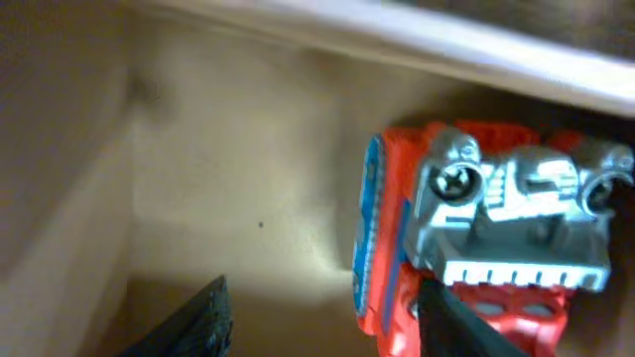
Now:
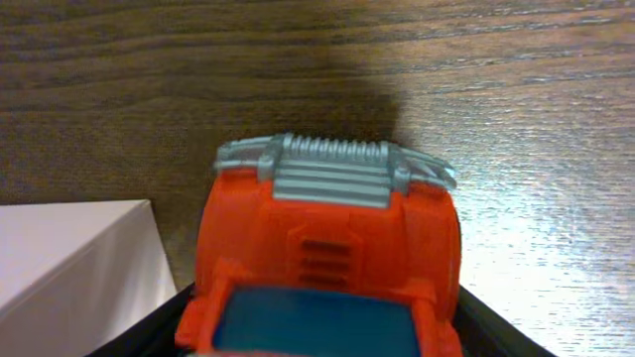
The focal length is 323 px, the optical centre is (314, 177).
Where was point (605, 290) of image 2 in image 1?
out of view
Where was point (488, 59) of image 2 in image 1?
out of view
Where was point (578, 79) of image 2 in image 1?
out of view
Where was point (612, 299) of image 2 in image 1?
out of view
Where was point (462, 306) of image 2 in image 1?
on the gripper
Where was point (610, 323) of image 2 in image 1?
out of view
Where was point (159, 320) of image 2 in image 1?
on the gripper
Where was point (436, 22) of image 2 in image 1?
out of view
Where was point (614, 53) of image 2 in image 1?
out of view
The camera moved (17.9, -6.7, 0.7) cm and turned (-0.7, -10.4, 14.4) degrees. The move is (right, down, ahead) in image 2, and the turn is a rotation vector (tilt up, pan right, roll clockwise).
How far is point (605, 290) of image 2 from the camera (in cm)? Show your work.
In image 1: out of view, so can't triangulate
Depth by eye ≈ 10.7 cm
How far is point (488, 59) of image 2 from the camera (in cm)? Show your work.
In image 1: out of view, so can't triangulate
Depth by eye ≈ 8.5 cm
